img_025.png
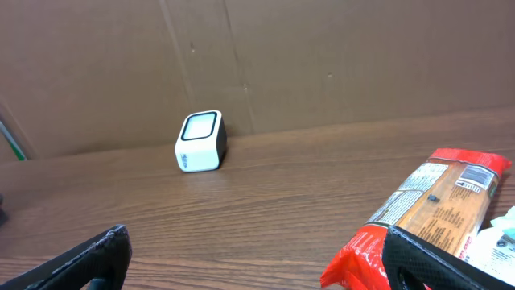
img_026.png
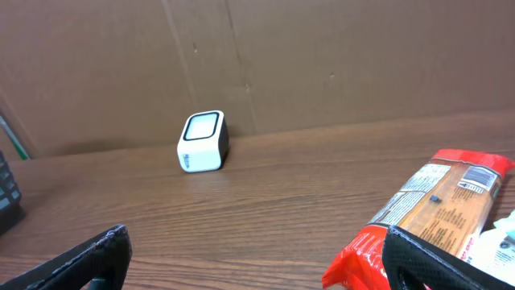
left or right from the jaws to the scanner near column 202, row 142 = Left
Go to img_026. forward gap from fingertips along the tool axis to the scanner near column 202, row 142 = 15.9 in
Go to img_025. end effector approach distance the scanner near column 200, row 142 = 15.8 in
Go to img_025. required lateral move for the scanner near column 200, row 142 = Left
